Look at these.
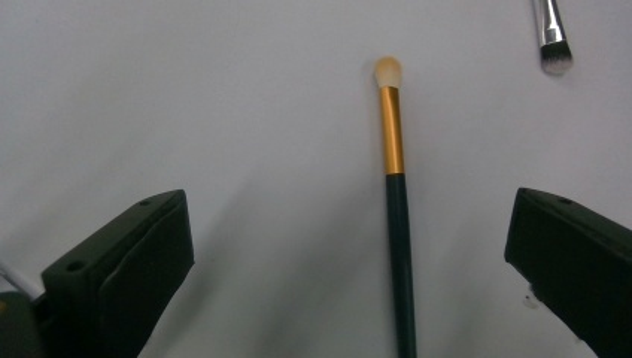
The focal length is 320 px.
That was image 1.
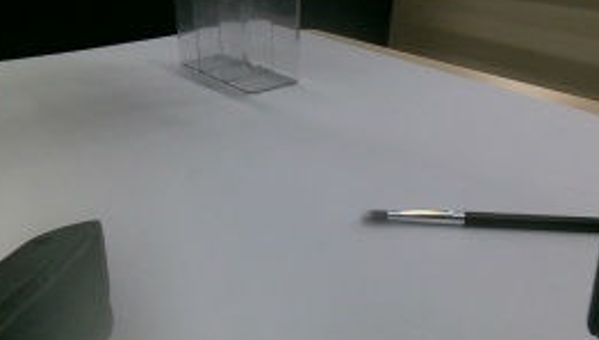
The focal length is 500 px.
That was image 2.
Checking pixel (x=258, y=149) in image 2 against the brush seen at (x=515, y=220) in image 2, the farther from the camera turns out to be pixel (x=258, y=149) in image 2.
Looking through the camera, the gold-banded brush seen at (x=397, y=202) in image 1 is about 12.5 cm away.
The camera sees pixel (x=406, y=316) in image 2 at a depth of 20.1 cm.
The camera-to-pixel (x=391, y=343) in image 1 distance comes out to 12.1 cm.
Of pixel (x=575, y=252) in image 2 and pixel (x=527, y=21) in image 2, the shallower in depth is pixel (x=575, y=252) in image 2.
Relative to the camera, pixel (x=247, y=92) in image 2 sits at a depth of 44.5 cm.
